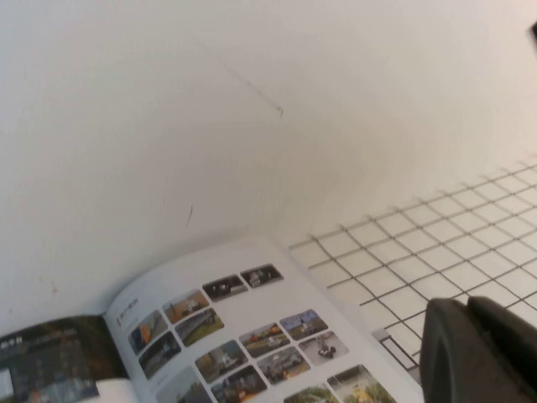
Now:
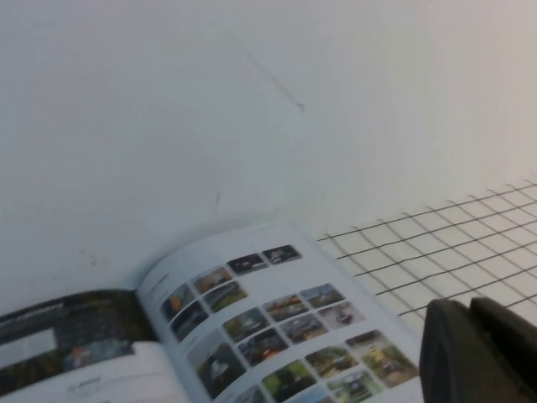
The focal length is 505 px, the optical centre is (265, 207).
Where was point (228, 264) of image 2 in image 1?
[203, 287]
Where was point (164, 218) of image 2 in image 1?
[129, 237]
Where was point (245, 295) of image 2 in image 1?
[221, 325]
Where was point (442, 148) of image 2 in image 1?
[432, 136]
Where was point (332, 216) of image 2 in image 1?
[315, 217]
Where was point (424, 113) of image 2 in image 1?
[412, 102]
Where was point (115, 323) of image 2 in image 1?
[79, 359]
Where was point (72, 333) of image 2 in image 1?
[32, 374]
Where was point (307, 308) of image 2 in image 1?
[288, 340]
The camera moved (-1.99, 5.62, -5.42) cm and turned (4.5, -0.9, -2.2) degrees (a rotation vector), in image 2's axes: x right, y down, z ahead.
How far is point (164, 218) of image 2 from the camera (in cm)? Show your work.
Match in image 1: (129, 237)
Lens distortion: small
With the camera's turn undone = (129, 237) rotated by (-4.5, 0.9, 2.2) degrees = (135, 272)
Disparity in y = 272 - 218 = 54 px
Pixels from centre = 272 - 207 = 65 px
Depth = (focal length * move down - pixels from centre * move ahead) / disparity = (505 * 5.62 - 65 * (-5.42)) / 54 = (2838.1 - (-352.3)) / 54 = 3190.4 / 54 = 59.1 cm
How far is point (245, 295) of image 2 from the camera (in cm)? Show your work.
Match in image 1: (221, 325)
Lens distortion: small
With the camera's turn undone = (221, 325) rotated by (-4.5, 0.9, 2.2) degrees = (223, 366)
Disparity in y = 366 - 295 = 71 px
Pixels from centre = 366 - 207 = 159 px
Depth = (focal length * move down - pixels from centre * move ahead) / disparity = (505 * 5.62 - 159 * (-5.42)) / 71 = (2838.1 - (-861.78)) / 71 = 3699.88 / 71 = 52.1 cm
